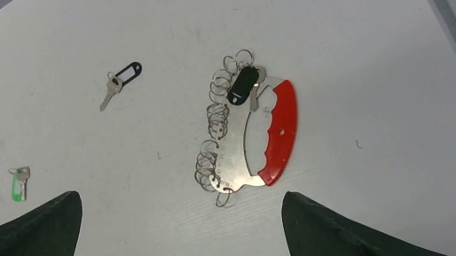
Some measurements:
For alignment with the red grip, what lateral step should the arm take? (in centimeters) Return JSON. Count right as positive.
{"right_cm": 11.0}

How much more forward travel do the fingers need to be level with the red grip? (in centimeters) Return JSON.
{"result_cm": 20.0}

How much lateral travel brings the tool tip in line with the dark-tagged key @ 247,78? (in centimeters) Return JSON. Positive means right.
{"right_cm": 7.3}

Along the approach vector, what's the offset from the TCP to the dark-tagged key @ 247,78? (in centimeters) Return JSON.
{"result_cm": 24.6}

